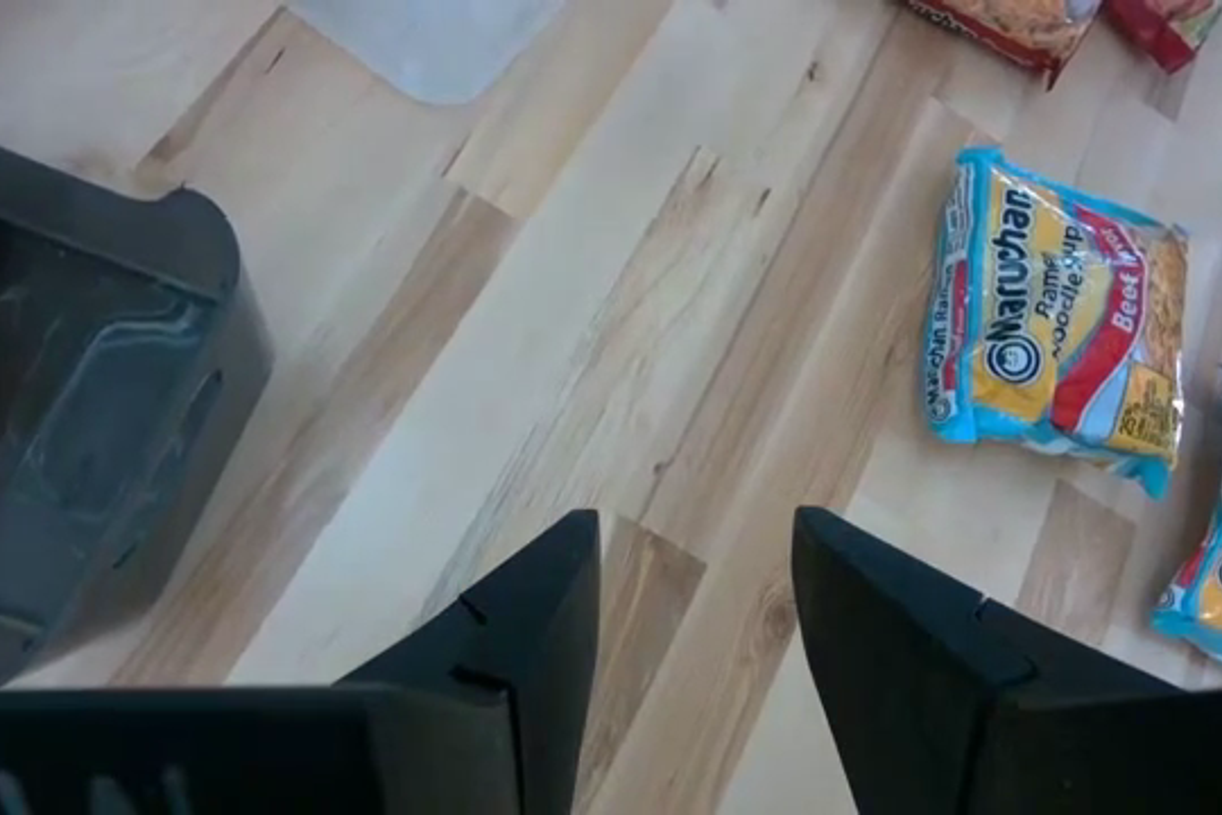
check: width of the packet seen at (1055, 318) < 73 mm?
No
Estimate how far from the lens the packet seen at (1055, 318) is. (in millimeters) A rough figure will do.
304
